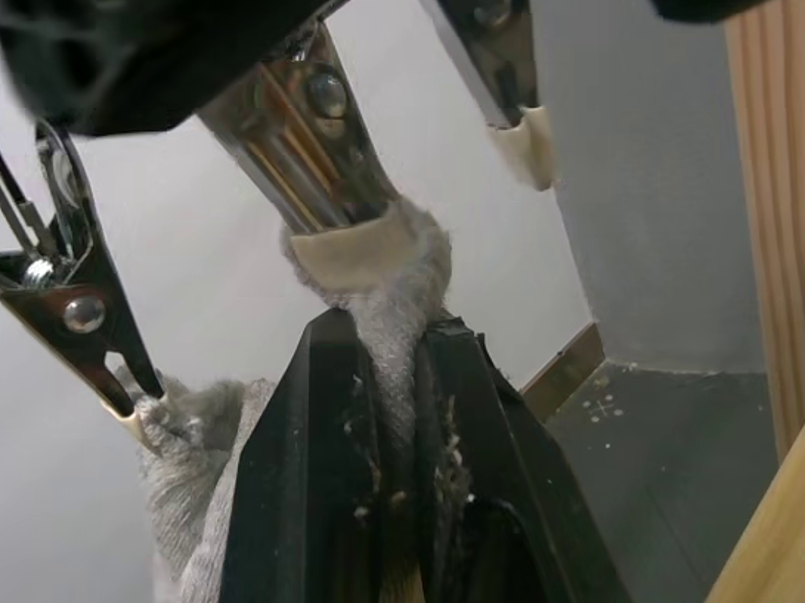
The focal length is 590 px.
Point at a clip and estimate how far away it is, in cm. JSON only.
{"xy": [305, 126], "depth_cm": 8.6}
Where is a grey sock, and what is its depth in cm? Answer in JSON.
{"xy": [414, 275], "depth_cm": 9.1}
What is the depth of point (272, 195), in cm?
9.2
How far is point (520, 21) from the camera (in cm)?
13.8
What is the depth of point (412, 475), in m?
0.071
